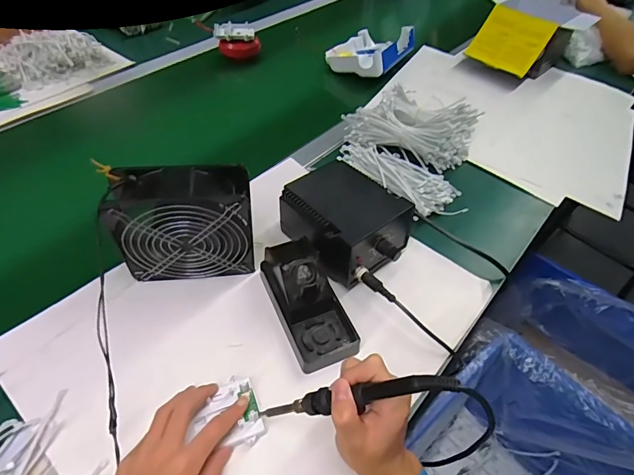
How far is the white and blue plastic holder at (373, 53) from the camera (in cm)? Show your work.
Opposite edges: (325, 55), (413, 49)
Physical span ≈ 19.6 cm
Span in pixels = √((413 - 325)² + (55 - 49)²) = 88 px
Focal length ≈ 410 px
Distance = focal length · physical span / span in pixels = 410 · 19.6 / 88 = 91.3 cm
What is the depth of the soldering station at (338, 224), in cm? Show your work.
Opposite edges: (283, 188), (398, 257)
Physical span ≈ 17.7 cm
Span in pixels = √((398 - 283)² + (257 - 188)²) = 134 px
Distance = focal length · physical span / span in pixels = 410 · 17.7 / 134 = 54.2 cm
